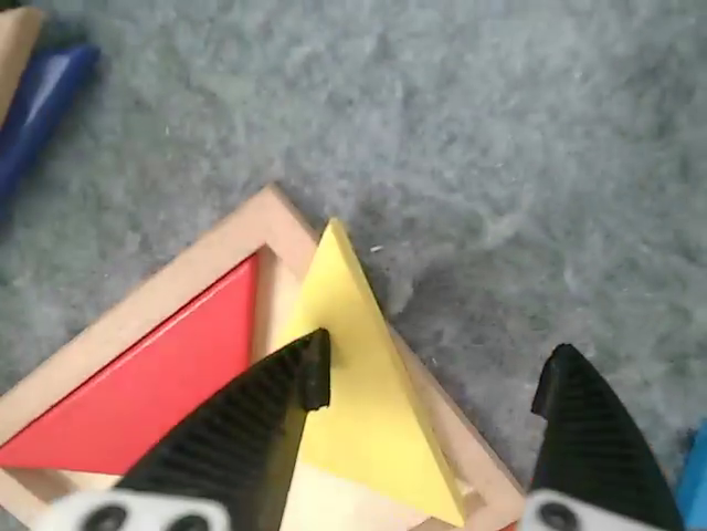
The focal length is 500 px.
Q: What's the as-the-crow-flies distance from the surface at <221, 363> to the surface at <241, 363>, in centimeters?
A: 0.5 centimeters.
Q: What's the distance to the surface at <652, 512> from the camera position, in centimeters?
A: 7.6 centimeters.
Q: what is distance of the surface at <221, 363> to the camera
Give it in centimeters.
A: 12.6 centimeters.
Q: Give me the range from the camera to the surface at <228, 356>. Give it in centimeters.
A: 12.6 centimeters.
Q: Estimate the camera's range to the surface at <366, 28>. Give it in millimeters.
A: 107 millimeters.
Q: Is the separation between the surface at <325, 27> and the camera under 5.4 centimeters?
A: No.
